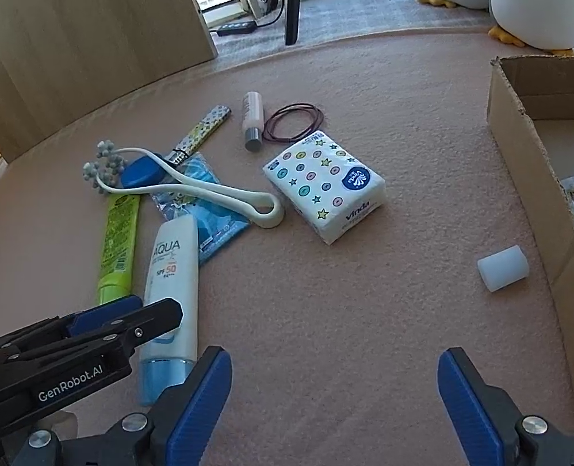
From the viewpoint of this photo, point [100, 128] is 18 in away.
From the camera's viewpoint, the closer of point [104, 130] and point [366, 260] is point [366, 260].
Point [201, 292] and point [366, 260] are 5 in apart.
